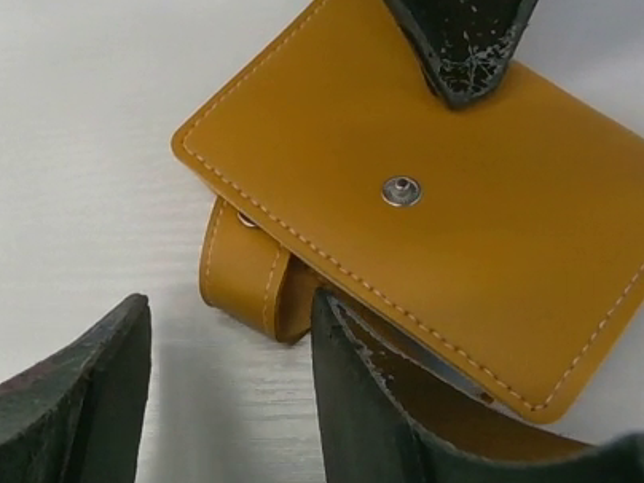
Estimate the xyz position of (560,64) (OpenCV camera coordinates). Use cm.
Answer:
(6.3, -4.7, 17.2)

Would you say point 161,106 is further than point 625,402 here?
Yes

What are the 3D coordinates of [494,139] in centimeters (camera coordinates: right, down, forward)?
(3.9, -2.4, 14.8)

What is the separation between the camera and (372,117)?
0.15 meters

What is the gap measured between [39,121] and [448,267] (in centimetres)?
13.0

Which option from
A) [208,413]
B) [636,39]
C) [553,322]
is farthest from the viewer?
[636,39]

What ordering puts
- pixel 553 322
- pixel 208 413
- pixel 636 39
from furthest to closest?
1. pixel 636 39
2. pixel 208 413
3. pixel 553 322

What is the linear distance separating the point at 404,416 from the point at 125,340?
0.06m

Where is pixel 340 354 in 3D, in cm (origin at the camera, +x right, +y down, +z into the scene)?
(0.3, 2.0, 11.1)

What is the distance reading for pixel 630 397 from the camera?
0.14m

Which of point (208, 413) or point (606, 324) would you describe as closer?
point (606, 324)

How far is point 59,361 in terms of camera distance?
0.317 ft

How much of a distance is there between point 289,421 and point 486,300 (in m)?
0.05

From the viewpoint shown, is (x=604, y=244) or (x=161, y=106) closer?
(x=604, y=244)

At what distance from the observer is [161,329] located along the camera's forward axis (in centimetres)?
15.8

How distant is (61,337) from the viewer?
0.16 m

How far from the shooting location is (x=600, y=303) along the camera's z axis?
0.433ft

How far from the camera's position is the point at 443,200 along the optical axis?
0.466 feet

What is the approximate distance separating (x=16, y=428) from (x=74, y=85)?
0.14 meters

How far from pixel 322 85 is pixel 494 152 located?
4.4 cm

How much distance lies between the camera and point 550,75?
171 mm

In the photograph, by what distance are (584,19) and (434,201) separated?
0.252ft

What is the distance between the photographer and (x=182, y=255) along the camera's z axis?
16.4cm
